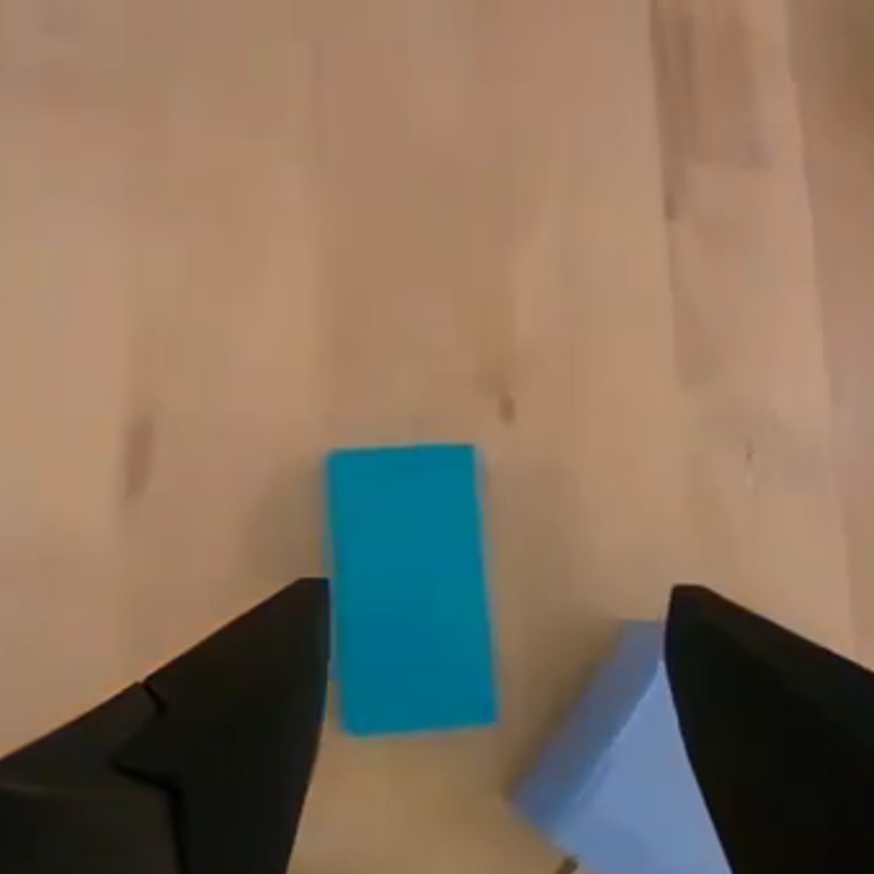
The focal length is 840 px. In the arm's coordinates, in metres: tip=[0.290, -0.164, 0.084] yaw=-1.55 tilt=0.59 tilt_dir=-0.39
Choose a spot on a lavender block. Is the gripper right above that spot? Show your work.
Lavender block: pixel (632, 772)
Going straight down, the gripper lands at: (375, 623)
Error right in the image ≈ 0.054 m
Error up in the image ≈ -0.032 m
Image right, in the arm's axes = (cos(yaw), sin(yaw)) = (cos(-1.55), sin(-1.55)) = (0.021, -1.000)
Image up, in the arm's axes = (-sin(yaw), cos(yaw)) = (1.000, 0.021)
Move = error right × image right + error up × image up = 0.054 × (0.021, -1.000) + (-0.032) × (1.000, 0.021) = (-0.031, -0.055) m
Goal = tip + move = (0.290, -0.164) + (-0.031, -0.055) = (0.259, -0.219) m
Length of the move = √((-0.031)² + (-0.055)²) = 0.063 m
Lined up (within 0.02 m)? 0.063 ≥ 0.02, so no
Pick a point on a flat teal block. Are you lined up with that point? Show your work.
Flat teal block: pixel (411, 591)
Going straight down, the gripper lands at: (375, 623)
Error right in the image ≈ 0.007 m
Error up in the image ≈ 0.007 m
Image right, in the arm's axes = (cos(yaw), sin(yaw)) = (cos(-1.55), sin(-1.55)) = (0.021, -1.000)
Image up, in the arm's axes = (-sin(yaw), cos(yaw)) = (1.000, 0.021)
Move = error right × image right + error up × image up = 0.007 × (0.021, -1.000) + 0.007 × (1.000, 0.021) = (0.007, -0.007) m
Goal = tip + move = (0.290, -0.164) + (0.007, -0.007) = (0.297, -0.171) m
Length of the move = √(0.007² + (-0.007)²) = 0.010 m
Lined up (within 0.02 m)? 0.010 < 0.02, so yes
